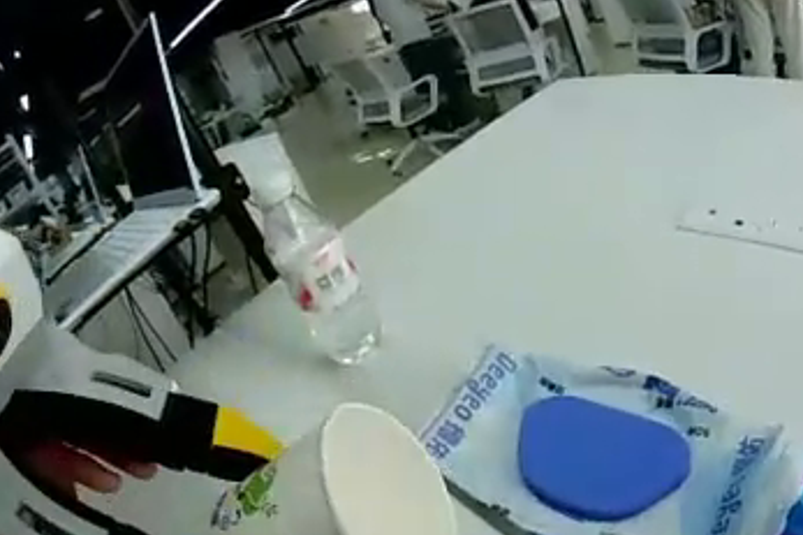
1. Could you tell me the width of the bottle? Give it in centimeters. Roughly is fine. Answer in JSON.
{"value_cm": 5}
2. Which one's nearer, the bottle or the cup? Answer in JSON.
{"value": "cup"}
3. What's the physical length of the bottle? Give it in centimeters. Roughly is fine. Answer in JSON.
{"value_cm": 17}
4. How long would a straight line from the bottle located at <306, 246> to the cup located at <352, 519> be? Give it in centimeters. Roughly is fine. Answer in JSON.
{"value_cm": 26}
